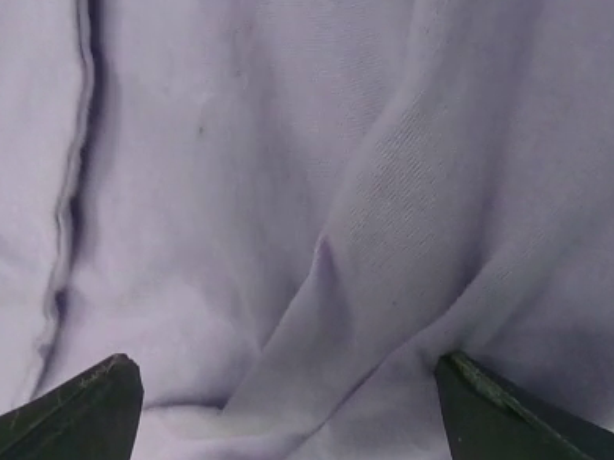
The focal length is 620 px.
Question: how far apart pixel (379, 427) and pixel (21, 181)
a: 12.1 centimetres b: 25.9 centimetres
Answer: a

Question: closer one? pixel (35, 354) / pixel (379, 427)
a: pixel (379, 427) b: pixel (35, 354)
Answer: a

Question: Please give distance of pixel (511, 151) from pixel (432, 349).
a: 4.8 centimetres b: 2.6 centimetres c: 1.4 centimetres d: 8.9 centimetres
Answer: a

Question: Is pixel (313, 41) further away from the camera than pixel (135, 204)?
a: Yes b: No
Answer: b

